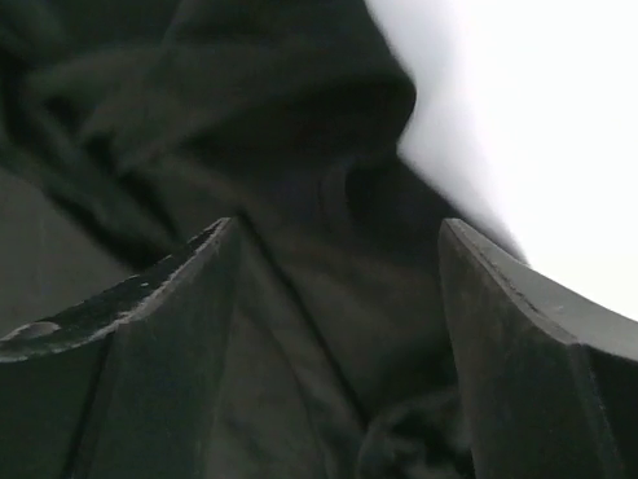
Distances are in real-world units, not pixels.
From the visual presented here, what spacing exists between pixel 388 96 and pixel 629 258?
0.302 feet

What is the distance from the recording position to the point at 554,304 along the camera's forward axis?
8.0 cm

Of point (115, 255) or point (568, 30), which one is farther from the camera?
point (115, 255)

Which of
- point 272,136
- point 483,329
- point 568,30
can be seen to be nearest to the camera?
point 483,329

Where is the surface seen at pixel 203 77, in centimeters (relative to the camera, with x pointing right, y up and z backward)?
(-4.1, 5.8, -18.1)

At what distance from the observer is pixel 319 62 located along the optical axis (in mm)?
169

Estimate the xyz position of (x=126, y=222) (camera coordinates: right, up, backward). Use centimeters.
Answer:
(-8.2, 0.8, -21.8)

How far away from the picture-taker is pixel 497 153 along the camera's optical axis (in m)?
0.155

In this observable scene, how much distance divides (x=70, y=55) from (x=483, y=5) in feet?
0.510

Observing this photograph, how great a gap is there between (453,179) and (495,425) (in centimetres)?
9.0

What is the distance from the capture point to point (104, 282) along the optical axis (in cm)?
22.8

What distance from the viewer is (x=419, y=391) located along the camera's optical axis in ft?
0.712

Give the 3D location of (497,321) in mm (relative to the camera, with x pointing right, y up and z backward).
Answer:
(32, -15, -90)

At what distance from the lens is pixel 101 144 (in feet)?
0.687

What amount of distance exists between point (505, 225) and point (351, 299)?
0.228 feet

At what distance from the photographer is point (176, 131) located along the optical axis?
0.634 feet

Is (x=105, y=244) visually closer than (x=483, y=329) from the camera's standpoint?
No

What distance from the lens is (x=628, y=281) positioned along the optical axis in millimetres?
156

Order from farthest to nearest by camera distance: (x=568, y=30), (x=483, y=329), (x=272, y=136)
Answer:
(x=272, y=136) → (x=568, y=30) → (x=483, y=329)

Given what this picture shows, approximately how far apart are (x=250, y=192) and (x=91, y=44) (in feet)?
0.274

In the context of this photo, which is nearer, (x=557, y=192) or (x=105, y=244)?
(x=557, y=192)

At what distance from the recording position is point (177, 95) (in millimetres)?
187

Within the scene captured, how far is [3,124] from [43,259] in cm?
6.2
